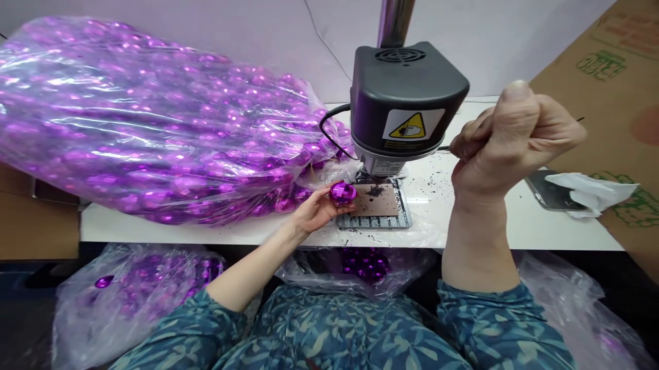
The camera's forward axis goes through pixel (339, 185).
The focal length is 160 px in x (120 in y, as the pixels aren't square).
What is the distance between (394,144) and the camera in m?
0.142

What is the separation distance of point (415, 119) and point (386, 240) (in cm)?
34.9

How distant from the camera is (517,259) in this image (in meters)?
0.426

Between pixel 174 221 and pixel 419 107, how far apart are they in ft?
1.461

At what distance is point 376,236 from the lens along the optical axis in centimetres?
38.1

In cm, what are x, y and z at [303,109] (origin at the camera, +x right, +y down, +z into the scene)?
(-9.4, -26.7, 43.0)

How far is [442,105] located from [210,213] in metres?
0.402

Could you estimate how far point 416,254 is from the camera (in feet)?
1.848

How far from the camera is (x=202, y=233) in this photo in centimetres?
42.1

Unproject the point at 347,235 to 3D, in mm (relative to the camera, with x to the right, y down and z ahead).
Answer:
(20, 157, 387)

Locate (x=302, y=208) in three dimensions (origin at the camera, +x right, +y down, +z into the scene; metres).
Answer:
(-0.068, 0.058, 0.304)

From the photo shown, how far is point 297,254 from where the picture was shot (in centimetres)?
46.9

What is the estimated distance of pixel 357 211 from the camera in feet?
1.262

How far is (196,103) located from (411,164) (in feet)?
1.957

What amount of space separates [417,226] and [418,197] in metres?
0.107

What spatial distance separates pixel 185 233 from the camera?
0.418m

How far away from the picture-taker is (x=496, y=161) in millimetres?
120

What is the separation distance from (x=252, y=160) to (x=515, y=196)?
0.644m
